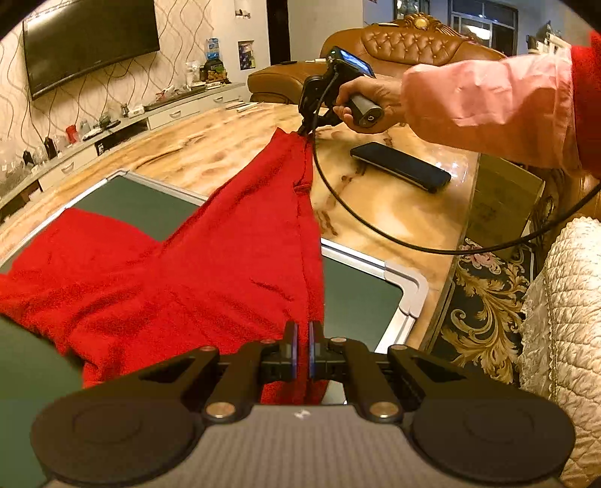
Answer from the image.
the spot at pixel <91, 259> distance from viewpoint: 10.1 inches.
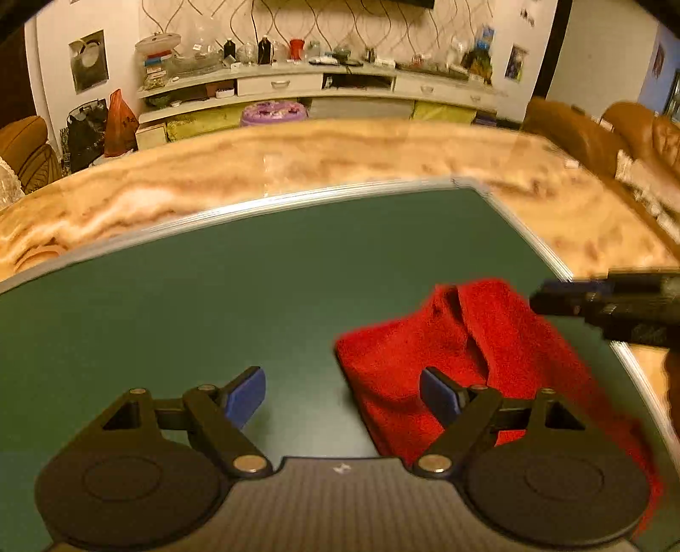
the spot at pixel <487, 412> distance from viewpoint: 3.1 inches.
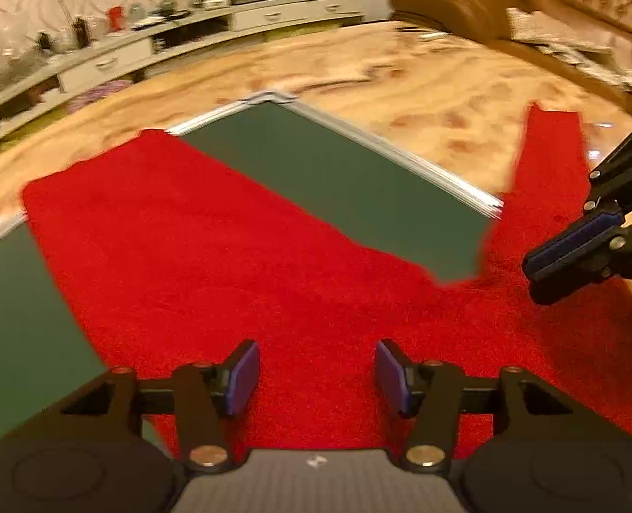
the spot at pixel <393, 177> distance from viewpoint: 11.2 inches.
